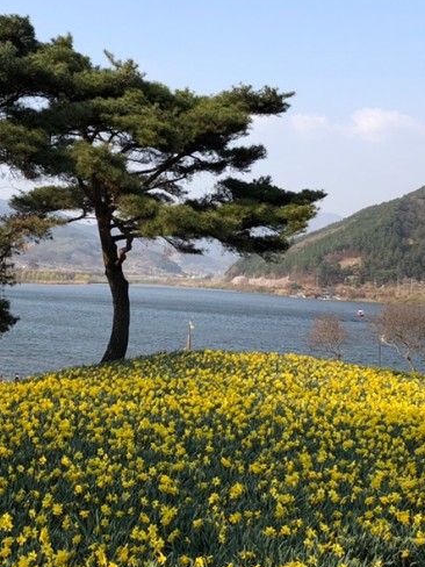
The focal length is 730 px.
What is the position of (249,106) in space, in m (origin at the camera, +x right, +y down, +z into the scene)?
(0.94, -4.57, 18.49)

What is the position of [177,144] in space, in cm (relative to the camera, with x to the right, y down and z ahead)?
(-88, -345, 1774)

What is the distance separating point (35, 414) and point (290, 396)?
13.4 ft

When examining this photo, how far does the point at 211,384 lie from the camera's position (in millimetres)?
11772

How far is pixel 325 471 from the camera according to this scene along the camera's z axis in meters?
6.77

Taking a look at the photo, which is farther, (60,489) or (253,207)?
(253,207)

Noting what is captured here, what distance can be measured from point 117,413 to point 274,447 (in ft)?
6.76

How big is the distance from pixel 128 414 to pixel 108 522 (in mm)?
3661

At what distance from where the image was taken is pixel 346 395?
38.1 feet

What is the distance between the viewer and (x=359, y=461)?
7315 mm

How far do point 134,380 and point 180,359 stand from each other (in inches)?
143

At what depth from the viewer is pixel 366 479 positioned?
6.86 m

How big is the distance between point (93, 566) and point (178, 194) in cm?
1579

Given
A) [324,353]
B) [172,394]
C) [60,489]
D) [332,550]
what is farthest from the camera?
[324,353]

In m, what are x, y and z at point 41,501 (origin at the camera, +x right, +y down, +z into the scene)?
(-1.28, 1.61, 5.50)

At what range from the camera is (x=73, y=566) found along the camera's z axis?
4371 mm

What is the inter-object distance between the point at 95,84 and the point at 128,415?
11.3 meters

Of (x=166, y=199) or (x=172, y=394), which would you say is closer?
(x=172, y=394)

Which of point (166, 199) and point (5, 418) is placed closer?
point (5, 418)

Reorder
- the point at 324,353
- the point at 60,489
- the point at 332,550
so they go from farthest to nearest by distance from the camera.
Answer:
the point at 324,353
the point at 60,489
the point at 332,550

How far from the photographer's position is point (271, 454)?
7316 millimetres

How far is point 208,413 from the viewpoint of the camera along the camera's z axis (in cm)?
923

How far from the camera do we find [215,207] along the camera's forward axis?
60.6ft
